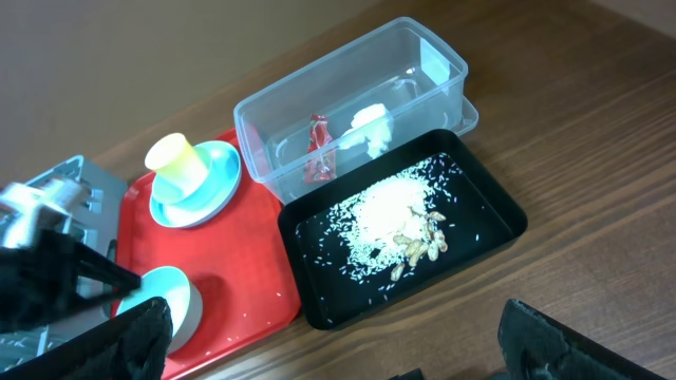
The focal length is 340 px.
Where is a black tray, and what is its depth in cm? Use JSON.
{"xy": [484, 225], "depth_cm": 41.2}
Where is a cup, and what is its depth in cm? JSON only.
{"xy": [174, 162], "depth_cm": 53.9}
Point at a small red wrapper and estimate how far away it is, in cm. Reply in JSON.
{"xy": [320, 167], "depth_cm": 45.9}
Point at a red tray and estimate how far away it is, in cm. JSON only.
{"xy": [228, 253], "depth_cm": 51.2}
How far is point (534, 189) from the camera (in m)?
0.416
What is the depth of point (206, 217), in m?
0.548
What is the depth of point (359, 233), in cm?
45.9
